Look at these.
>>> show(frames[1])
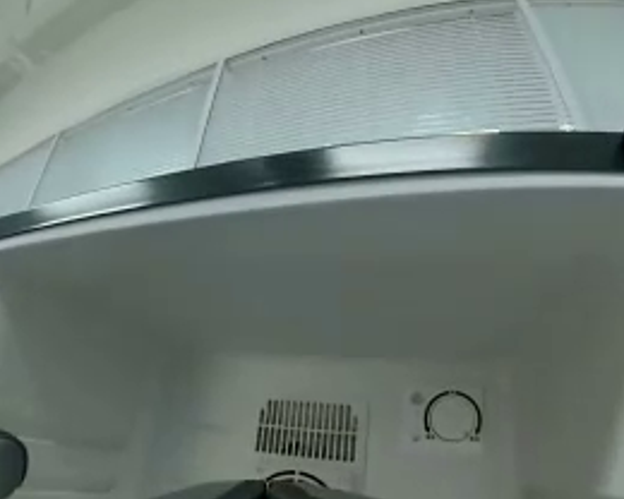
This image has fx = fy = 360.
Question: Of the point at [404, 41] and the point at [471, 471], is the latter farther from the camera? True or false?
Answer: false

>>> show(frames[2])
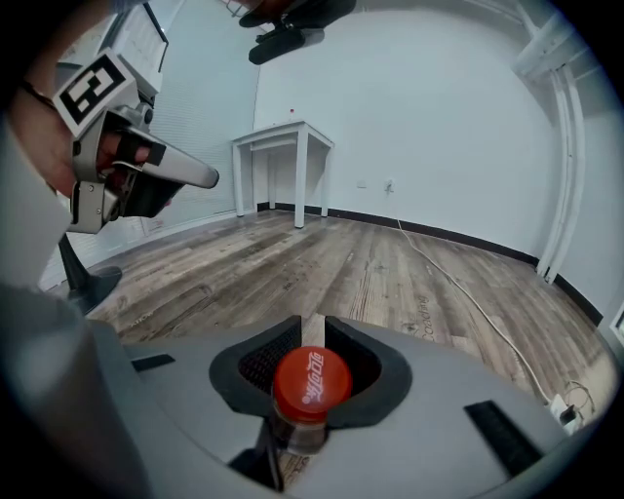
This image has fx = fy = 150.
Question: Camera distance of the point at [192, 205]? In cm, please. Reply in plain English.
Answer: Roughly 100.3cm from the viewpoint.

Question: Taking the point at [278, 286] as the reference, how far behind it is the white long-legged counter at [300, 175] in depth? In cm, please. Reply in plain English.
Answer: The white long-legged counter at [300, 175] sits 48.1cm further back.

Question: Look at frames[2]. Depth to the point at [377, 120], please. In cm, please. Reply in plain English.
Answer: The point at [377, 120] sits about 103.1cm away.

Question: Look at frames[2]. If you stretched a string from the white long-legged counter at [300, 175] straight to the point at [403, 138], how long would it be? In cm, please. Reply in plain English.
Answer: Close to 96.7cm.

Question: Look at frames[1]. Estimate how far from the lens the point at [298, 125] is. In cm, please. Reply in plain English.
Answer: Roughly 108.6cm from the viewpoint.

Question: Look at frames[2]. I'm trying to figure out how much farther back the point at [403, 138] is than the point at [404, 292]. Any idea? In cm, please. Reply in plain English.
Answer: Approximately 54.1cm.

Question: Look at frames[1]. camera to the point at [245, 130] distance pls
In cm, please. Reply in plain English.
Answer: Its depth is about 115.7cm.

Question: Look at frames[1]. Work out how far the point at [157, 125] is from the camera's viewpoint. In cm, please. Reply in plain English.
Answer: Close to 136.3cm.

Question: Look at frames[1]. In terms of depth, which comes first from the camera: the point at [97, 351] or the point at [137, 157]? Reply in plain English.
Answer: Closer: the point at [97, 351]

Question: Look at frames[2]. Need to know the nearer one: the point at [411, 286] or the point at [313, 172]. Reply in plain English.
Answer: The point at [411, 286] is closer.

